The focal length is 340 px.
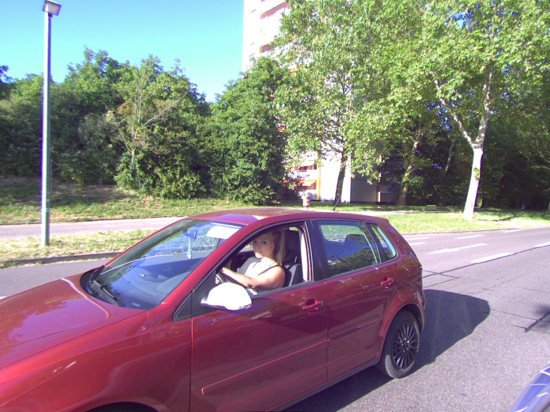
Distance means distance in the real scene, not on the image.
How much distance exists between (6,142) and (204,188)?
34.1ft

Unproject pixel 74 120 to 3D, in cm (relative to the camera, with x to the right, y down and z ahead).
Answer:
(-1242, -510, 2109)

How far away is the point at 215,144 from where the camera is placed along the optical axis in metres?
22.2

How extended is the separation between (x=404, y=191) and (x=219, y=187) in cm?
2188

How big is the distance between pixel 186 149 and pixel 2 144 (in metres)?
9.37

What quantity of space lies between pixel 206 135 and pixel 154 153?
140 inches

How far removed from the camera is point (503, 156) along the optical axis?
1618 inches

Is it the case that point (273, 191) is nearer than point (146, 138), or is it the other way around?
point (146, 138)

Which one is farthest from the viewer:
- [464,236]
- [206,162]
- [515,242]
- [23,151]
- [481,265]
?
[206,162]

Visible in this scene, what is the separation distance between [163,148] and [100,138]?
12.6ft

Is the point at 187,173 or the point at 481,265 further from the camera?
the point at 187,173

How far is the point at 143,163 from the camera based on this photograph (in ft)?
65.3

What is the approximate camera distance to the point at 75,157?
61.3ft

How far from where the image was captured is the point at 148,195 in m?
19.2

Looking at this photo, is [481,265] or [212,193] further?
[212,193]

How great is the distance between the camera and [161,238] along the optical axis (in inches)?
116

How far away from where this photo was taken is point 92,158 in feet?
62.7

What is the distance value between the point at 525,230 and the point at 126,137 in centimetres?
2302

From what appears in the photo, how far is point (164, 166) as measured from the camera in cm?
2010

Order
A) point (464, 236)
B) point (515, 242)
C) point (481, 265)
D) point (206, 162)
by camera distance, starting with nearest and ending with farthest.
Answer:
1. point (481, 265)
2. point (515, 242)
3. point (464, 236)
4. point (206, 162)

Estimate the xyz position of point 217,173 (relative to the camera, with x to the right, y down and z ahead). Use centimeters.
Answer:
(-373, -199, 2194)

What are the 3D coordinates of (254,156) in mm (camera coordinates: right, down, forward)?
(-1352, -3239, 22844)

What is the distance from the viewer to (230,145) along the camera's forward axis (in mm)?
22045
